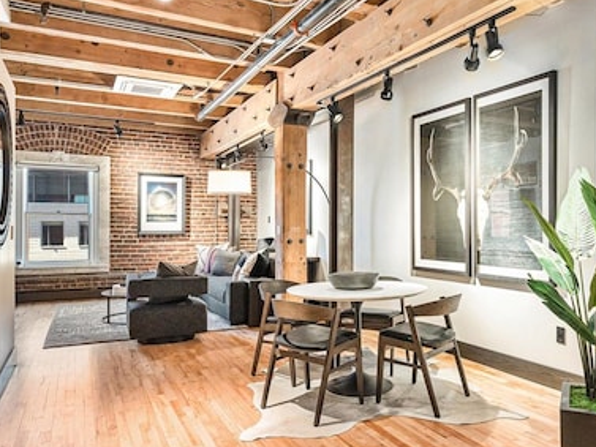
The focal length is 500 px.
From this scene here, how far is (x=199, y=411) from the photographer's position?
3236mm

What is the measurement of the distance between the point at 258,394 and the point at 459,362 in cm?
137

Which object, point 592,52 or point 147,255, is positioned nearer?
point 592,52

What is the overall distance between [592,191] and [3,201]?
11.6 feet

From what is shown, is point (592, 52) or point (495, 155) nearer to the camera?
point (592, 52)

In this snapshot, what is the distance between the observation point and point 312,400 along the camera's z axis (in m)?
3.30

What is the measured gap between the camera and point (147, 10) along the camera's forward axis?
12.4 ft

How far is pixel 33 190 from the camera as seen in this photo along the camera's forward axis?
8.14 meters

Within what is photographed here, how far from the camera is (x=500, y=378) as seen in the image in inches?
140

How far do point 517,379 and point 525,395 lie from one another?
0.34 m

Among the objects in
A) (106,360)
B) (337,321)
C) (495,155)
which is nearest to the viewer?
(337,321)

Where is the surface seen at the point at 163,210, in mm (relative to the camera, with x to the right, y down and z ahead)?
(-2180, -211, 8812)

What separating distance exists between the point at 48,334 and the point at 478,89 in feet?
16.3

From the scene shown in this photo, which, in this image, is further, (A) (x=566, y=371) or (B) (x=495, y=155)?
(B) (x=495, y=155)

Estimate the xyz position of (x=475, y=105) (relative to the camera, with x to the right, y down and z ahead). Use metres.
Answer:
(1.46, -0.97, 3.97)

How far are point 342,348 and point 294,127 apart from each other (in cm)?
267

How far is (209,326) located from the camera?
5.92 m

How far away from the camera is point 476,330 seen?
400cm

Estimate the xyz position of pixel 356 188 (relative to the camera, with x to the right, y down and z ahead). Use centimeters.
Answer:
(70, -40, 584)

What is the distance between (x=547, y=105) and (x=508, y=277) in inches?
50.8

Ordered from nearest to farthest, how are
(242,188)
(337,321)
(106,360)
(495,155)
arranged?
(337,321)
(495,155)
(106,360)
(242,188)

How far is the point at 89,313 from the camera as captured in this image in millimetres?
6857

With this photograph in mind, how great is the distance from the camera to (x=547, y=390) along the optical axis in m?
3.23
